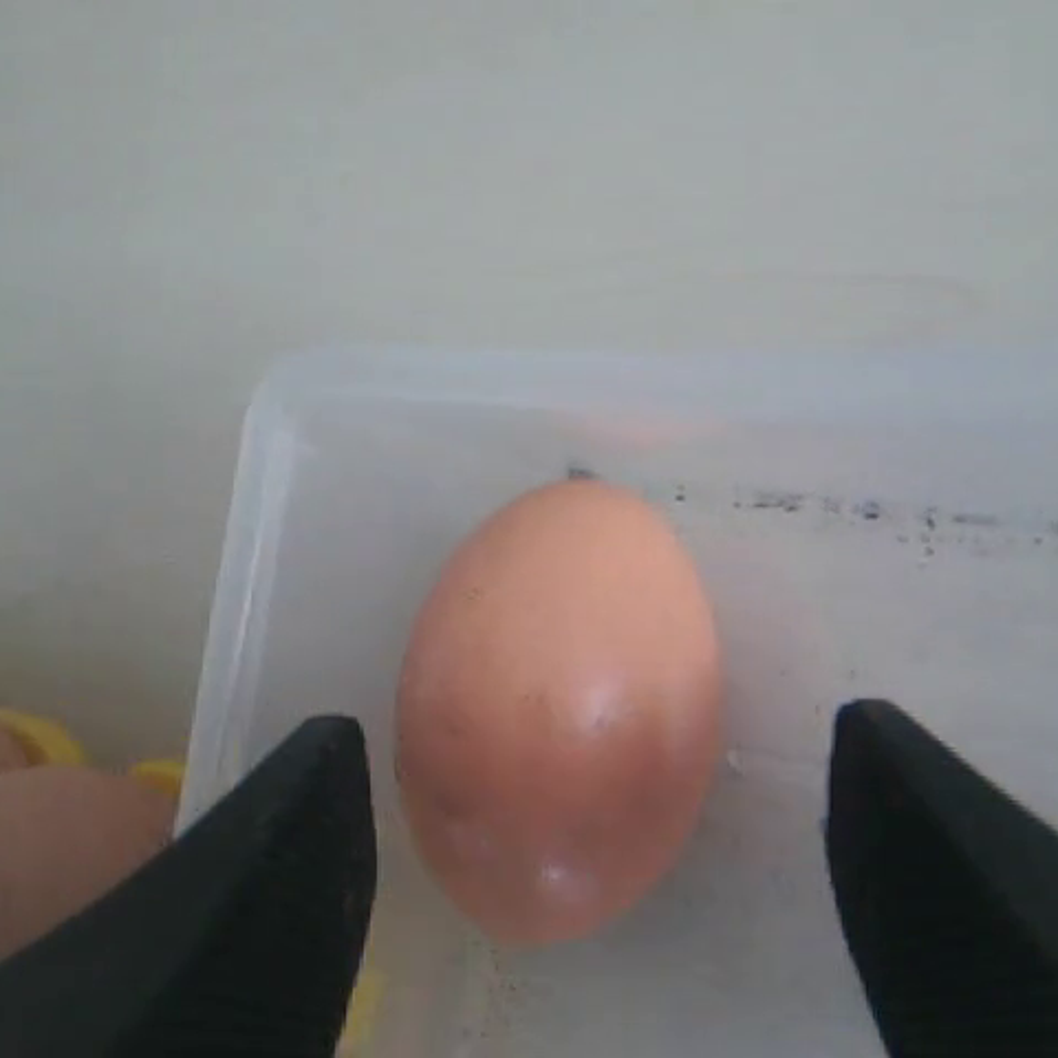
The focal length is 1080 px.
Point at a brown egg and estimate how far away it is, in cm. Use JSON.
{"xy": [558, 737], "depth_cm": 12.9}
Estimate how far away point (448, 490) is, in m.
0.20
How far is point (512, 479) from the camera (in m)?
0.19
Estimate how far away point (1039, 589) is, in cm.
14.5
